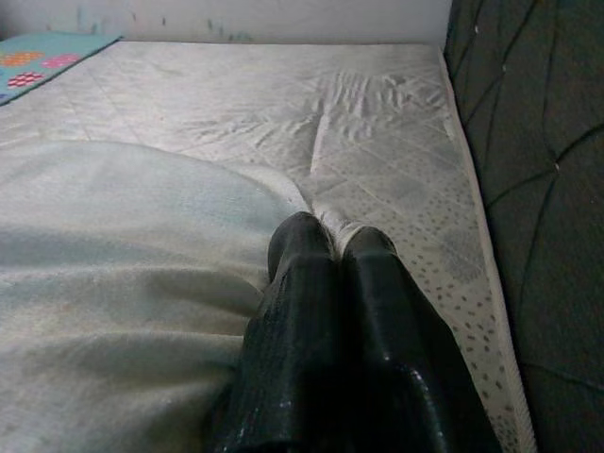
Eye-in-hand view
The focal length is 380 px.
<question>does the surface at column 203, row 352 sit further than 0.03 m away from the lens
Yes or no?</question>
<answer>yes</answer>
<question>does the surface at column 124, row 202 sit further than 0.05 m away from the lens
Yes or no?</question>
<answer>yes</answer>
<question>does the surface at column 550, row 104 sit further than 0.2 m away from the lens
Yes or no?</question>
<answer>yes</answer>
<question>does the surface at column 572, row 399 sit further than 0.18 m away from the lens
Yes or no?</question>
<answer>yes</answer>
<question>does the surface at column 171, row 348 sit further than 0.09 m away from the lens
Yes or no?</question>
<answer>no</answer>
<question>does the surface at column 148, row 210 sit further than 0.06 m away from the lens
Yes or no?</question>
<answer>yes</answer>
